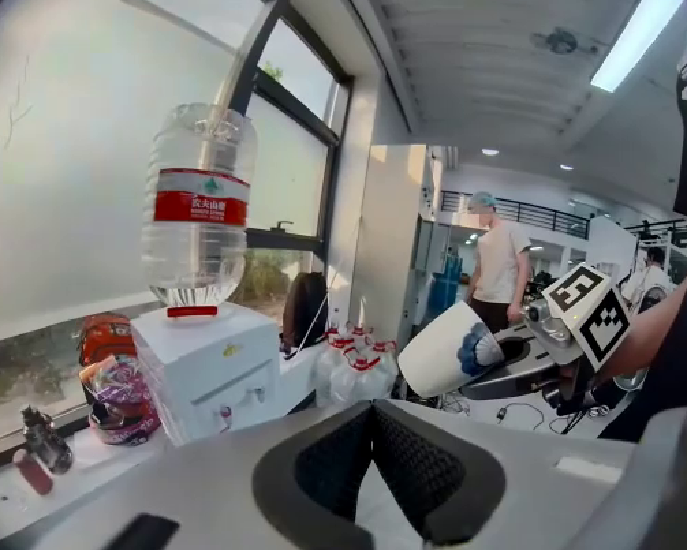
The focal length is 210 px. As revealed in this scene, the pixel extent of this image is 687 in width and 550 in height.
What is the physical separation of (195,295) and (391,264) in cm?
123.7

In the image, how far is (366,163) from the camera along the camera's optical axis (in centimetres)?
149.0

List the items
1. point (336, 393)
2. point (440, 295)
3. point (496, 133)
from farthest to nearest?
point (440, 295) → point (496, 133) → point (336, 393)

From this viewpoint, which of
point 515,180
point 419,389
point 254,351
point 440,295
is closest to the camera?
point 419,389

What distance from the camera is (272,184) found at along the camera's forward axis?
3.879 ft

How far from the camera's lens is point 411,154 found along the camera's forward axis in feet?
4.37

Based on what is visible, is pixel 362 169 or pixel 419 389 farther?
pixel 362 169

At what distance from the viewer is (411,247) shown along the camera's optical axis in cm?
137.1

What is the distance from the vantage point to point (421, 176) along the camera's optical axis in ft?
4.30

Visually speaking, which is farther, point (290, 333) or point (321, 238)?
point (321, 238)

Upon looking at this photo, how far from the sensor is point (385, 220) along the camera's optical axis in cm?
144.5

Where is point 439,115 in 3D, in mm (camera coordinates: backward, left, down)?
(-2236, -1185, -2175)

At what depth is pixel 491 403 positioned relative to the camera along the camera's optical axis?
123.0 centimetres

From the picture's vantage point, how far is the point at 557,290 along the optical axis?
0.16 metres

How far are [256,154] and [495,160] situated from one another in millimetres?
6578

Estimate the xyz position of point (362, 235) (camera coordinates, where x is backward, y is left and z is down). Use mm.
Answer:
(-1535, -139, -298)

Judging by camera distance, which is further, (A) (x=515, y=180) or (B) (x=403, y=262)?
(A) (x=515, y=180)

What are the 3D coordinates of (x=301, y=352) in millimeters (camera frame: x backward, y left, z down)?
(-1239, 273, 483)

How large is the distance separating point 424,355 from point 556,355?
13.8 cm

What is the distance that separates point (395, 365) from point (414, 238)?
863mm

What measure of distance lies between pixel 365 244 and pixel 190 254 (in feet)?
4.12

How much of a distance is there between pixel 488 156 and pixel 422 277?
5.25m

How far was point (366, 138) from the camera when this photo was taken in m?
1.48
